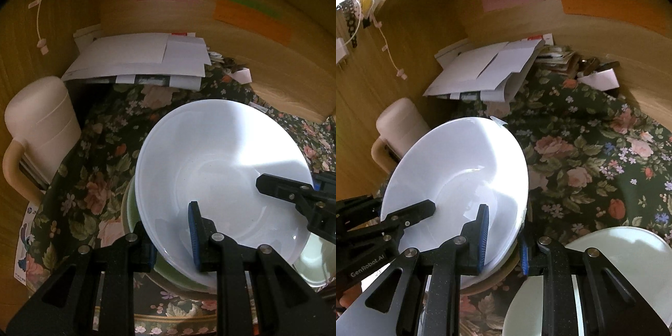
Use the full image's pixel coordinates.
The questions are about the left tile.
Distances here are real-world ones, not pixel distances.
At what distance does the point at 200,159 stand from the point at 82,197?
0.477ft

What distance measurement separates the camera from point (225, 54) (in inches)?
11.51

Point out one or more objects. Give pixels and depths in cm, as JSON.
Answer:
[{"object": "green bowl", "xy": [134, 214], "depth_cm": 12.3}]

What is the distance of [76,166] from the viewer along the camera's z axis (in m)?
0.161

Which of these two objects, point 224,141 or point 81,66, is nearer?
point 224,141

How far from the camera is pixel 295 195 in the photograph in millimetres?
88

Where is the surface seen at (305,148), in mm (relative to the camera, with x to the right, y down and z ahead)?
(340, -49, 282)

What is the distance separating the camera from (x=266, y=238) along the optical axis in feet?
0.347

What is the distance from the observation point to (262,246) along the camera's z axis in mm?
60

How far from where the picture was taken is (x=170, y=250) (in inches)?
2.95

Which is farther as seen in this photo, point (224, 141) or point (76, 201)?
point (76, 201)

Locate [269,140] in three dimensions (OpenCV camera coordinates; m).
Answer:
(0.096, -0.026, 0.127)

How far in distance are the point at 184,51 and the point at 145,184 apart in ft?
0.668

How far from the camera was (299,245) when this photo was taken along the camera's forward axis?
3.02 inches

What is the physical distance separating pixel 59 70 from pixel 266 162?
0.979 ft

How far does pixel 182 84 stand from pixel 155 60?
5.0 centimetres

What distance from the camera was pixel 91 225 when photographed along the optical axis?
0.178m

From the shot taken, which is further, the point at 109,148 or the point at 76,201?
the point at 109,148
